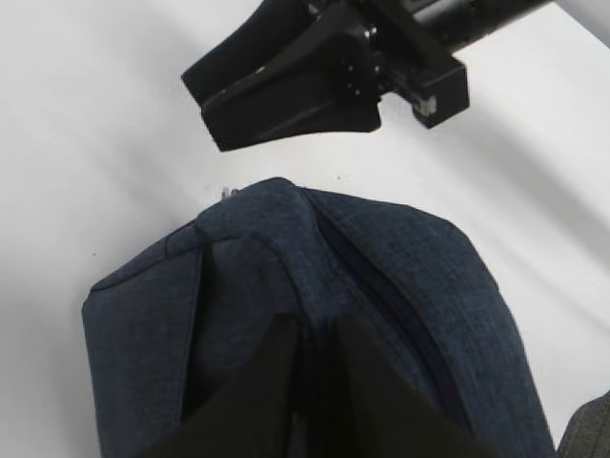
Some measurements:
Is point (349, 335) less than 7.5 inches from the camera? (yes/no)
Yes

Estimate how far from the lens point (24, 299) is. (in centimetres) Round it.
Approximately 32 centimetres

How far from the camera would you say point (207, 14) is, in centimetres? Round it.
Approximately 44 centimetres

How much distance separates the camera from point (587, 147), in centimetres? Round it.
Approximately 50 centimetres

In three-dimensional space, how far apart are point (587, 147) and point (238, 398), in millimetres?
Approximately 533 millimetres

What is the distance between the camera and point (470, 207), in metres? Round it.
Approximately 0.44 metres

